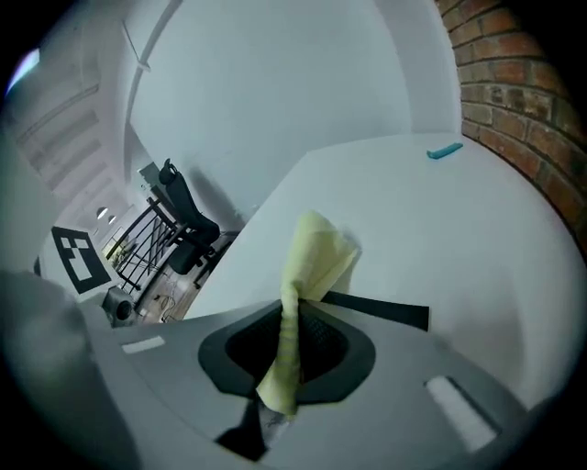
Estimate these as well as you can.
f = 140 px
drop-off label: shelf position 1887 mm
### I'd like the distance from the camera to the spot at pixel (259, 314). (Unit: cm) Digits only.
8.2

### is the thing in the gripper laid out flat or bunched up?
bunched up

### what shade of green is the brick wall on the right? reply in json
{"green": false, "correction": "the brick wall is reddish-brown, not green"}

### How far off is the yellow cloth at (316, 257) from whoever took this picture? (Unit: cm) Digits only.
12.3

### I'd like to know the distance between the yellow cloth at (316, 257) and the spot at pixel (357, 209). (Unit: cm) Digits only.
10.1

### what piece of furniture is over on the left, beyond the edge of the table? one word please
chair

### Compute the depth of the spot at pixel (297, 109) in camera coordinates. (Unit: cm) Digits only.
51.6

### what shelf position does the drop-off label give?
1887 mm

